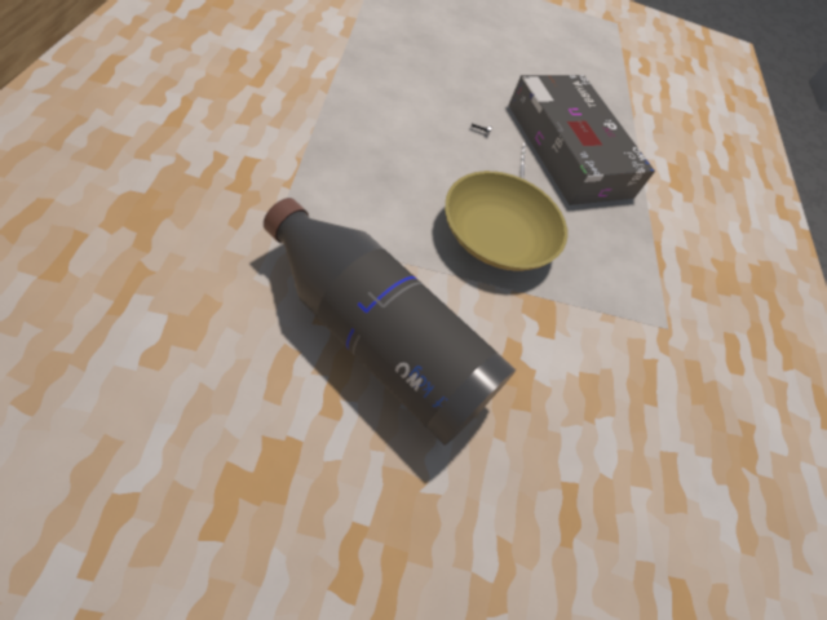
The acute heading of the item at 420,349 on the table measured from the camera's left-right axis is 44 deg.
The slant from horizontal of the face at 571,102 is 0 deg.
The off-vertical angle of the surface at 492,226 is 90 deg.
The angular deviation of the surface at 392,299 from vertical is 78 deg.
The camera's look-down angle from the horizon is 54 deg.
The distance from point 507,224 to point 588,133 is 13.2 cm.
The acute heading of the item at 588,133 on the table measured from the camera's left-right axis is 71 deg.
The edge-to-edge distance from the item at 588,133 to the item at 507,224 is 4.0 cm.
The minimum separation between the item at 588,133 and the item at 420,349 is 20.9 cm.
